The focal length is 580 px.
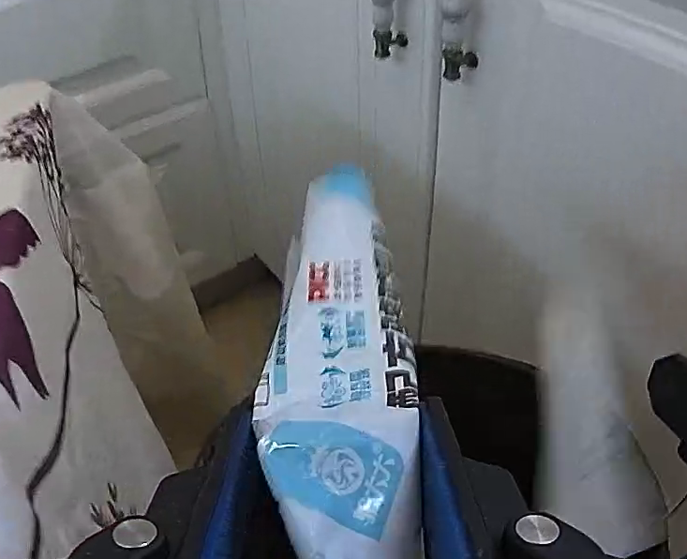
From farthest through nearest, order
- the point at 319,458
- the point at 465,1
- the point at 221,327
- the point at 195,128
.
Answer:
the point at 221,327 > the point at 195,128 > the point at 465,1 > the point at 319,458

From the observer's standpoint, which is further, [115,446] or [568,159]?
[568,159]

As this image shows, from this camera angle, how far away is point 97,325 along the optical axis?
295 mm

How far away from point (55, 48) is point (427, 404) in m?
0.673

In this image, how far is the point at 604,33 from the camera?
30.9 cm

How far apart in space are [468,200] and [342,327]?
38.6 centimetres

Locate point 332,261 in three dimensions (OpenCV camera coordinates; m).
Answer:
(-0.003, -0.004, 0.140)

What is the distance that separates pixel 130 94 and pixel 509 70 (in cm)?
51.2

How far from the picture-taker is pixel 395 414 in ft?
0.358

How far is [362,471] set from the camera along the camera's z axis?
95 mm

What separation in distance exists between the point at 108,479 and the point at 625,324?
1.185ft

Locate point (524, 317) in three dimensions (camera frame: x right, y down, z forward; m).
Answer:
(0.160, 0.033, 0.490)

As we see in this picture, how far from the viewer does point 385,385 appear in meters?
0.115

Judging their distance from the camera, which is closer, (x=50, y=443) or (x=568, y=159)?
(x=50, y=443)

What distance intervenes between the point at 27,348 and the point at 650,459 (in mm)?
453

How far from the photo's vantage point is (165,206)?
0.823m

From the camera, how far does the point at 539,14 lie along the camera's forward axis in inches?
13.46

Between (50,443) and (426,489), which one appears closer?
(426,489)

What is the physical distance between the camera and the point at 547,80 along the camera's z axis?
14.28 inches

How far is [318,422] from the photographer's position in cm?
10.4

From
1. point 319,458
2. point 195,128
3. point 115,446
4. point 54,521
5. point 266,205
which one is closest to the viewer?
point 319,458

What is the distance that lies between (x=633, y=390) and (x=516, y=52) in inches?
10.71

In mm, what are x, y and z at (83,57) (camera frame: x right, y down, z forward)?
(-320, -275, 622)
